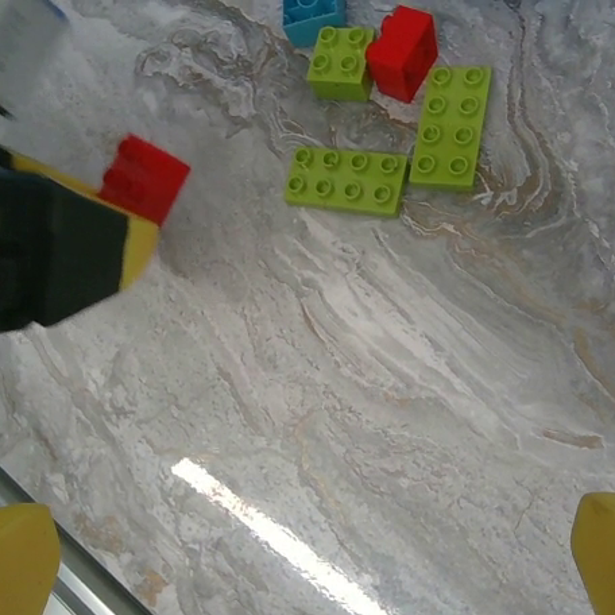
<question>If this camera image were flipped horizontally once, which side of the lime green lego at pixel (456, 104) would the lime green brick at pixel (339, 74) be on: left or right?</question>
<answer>Right</answer>
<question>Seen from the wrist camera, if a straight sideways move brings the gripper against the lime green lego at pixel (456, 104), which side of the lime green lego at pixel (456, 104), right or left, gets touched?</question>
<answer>Left</answer>
